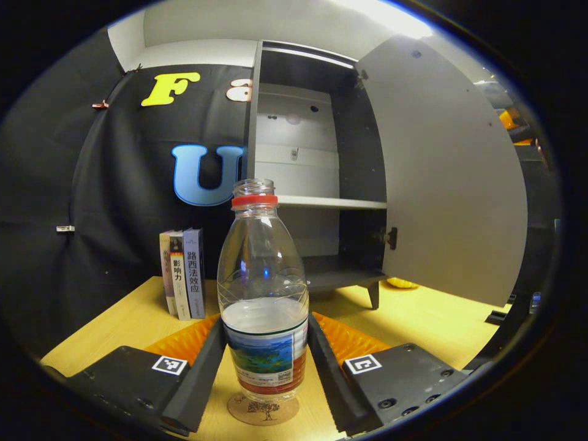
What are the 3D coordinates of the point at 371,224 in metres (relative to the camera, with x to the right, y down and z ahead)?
(0.227, 0.013, 0.541)

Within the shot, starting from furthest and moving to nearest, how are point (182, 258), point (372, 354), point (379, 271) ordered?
1. point (379, 271)
2. point (182, 258)
3. point (372, 354)

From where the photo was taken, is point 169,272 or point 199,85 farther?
point 199,85

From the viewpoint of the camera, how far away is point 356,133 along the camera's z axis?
1.976 feet

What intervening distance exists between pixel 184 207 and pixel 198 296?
455 mm

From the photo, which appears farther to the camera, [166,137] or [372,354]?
[166,137]

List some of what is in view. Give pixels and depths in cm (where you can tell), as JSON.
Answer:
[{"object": "clear plastic bottle", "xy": [262, 288]}, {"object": "round cork coaster", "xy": [263, 410]}, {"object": "table", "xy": [131, 318], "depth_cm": 30.5}, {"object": "grey cabinet", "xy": [316, 154], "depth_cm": 69.8}, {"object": "door", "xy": [446, 180]}]

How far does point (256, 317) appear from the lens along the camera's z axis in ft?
0.306

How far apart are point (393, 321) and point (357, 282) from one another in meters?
0.184

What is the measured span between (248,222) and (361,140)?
0.617 metres

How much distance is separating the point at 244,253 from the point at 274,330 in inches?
2.05

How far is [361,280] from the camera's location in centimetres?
42.8

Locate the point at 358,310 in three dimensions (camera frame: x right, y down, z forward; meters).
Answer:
(0.195, 0.290, 0.493)

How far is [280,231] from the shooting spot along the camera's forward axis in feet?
0.365

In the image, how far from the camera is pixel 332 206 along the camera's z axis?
42.3 centimetres

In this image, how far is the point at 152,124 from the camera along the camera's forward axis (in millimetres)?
615

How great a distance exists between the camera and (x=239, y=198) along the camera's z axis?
110mm

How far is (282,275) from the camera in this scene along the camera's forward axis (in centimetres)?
10.2
